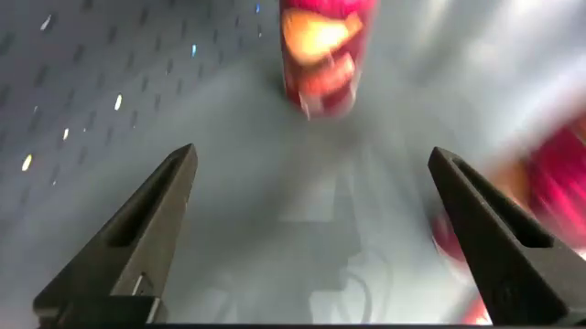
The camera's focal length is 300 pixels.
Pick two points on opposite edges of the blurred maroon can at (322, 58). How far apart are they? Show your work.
Real span ≈ 5.8 cm
Endpoints: (283, 58), (361, 58)
Apparent span = 361 - 283 = 78 px
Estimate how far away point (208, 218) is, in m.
0.23
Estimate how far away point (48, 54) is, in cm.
19.7
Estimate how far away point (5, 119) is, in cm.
20.3
